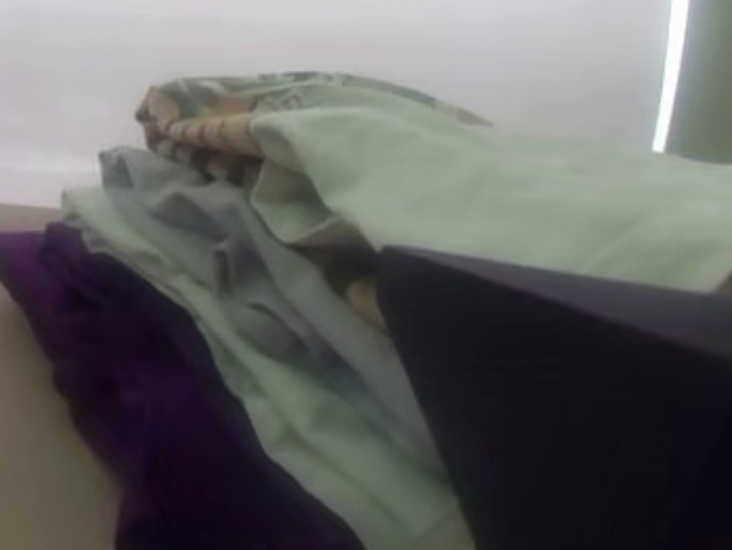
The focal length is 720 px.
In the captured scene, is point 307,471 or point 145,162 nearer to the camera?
point 307,471

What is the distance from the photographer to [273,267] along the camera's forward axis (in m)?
0.247

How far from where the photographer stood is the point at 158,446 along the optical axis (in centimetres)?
24.2

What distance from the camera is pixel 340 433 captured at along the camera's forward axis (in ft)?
0.749

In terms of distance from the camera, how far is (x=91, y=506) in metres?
0.264

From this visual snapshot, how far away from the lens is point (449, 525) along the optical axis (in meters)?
0.199

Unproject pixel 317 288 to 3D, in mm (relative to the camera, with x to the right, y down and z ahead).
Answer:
(-15, 4, 231)

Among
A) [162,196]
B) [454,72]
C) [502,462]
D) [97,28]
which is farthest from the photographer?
[454,72]

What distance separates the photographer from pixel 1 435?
0.286m

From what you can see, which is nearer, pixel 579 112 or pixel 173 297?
pixel 173 297

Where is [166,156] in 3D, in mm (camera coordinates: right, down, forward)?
(-92, -54, 321)

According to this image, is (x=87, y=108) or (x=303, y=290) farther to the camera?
(x=87, y=108)

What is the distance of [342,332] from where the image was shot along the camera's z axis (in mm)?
225

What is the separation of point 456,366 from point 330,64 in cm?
60.1

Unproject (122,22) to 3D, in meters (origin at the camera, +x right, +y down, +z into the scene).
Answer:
(-0.215, -0.224, 0.588)

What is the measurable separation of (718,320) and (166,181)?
0.274 metres

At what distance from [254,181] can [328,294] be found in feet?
0.195

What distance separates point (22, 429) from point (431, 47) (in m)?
0.530

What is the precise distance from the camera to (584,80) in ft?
2.447

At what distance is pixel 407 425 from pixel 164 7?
51.2 centimetres

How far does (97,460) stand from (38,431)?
33 millimetres

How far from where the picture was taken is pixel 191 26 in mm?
608

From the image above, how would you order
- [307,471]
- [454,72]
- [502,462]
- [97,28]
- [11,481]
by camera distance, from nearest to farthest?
[502,462]
[307,471]
[11,481]
[97,28]
[454,72]
